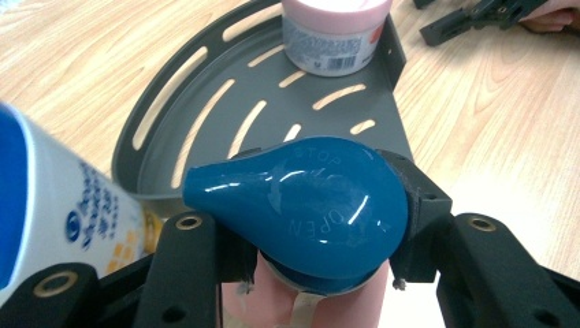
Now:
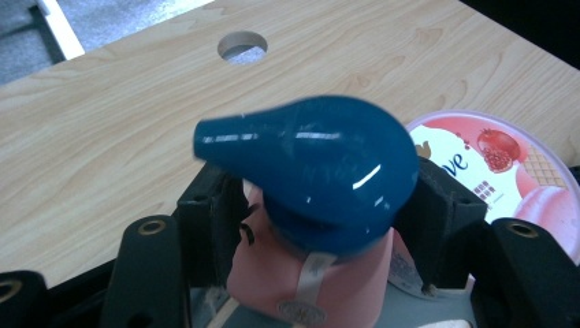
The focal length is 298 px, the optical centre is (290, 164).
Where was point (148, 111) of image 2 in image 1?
[113, 17]
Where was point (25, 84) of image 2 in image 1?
[0, 17]
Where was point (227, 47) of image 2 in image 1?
out of view
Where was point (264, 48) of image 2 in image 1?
out of view
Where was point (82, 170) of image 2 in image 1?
[75, 61]
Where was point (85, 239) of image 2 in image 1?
[93, 98]
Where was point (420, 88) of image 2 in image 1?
out of view
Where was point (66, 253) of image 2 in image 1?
[82, 108]
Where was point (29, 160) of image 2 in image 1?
[29, 64]
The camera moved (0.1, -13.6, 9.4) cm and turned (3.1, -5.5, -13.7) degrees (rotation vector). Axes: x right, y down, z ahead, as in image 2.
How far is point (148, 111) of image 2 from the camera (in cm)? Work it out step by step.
Same point in image 1: (113, 17)
Lens distortion: small
Without the rotation = (113, 17) rotated by (-3.1, 5.5, 13.7) degrees = (188, 11)
Parallax in y = 11 - 111 = -100 px
Pixels from centre = 11 - 164 = -153 px
Depth = (focal length × move down - pixels from centre × move ahead) / parallax = (298 × (-13.6) - (-153) × 9.4) / (-100) = (-4052.8 - (-1438.2)) / (-100) = -2614.6 / (-100) = 26.1 cm
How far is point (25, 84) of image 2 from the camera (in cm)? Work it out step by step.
Same point in image 1: (0, 17)
Lens distortion: small
Without the rotation = (0, 17) rotated by (-3.1, 5.5, 13.7) degrees = (93, -8)
Parallax in y = -8 - 84 = -92 px
Pixels from centre = -8 - 164 = -172 px
Depth = (focal length × move down - pixels from centre × move ahead) / parallax = (298 × (-13.6) - (-172) × 9.4) / (-92) = (-4052.8 - (-1616.8)) / (-92) = -2436 / (-92) = 26.5 cm
